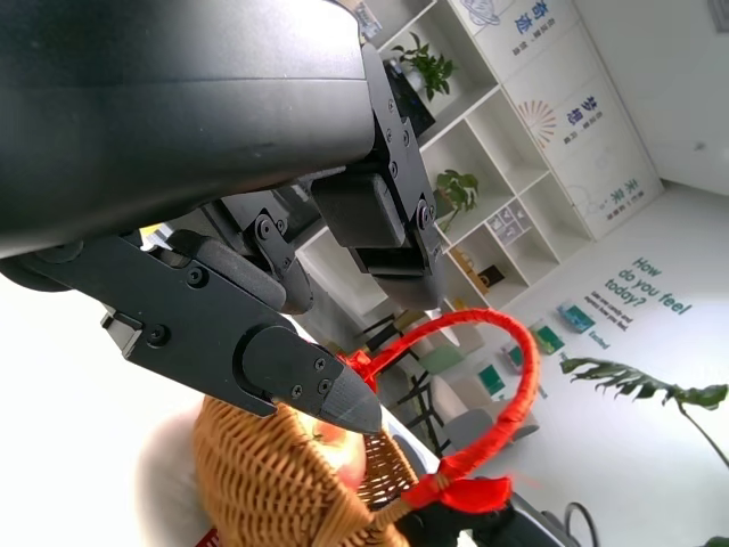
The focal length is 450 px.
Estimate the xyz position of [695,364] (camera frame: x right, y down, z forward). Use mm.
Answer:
(1916, 535, 2637)

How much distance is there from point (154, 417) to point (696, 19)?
3.38 meters

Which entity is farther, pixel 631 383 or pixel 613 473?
pixel 613 473

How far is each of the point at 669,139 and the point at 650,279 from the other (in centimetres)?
109.7

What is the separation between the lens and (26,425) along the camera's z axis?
0.760ft

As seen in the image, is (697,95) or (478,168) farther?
(478,168)

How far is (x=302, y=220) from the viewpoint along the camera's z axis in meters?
3.93

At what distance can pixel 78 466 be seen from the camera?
0.24 metres

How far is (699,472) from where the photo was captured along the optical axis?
2233mm

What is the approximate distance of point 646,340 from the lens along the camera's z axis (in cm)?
295.5

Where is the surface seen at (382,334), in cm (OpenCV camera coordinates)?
(8.4, 44.5, 330.3)

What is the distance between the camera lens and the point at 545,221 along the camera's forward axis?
416.7 centimetres

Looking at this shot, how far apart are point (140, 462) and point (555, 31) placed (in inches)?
155.97

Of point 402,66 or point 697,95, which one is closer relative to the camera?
point 697,95

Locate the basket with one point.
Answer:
(275, 491)

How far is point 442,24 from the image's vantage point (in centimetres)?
351.5

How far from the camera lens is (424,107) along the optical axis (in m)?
3.66

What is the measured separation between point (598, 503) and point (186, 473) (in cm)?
277.4
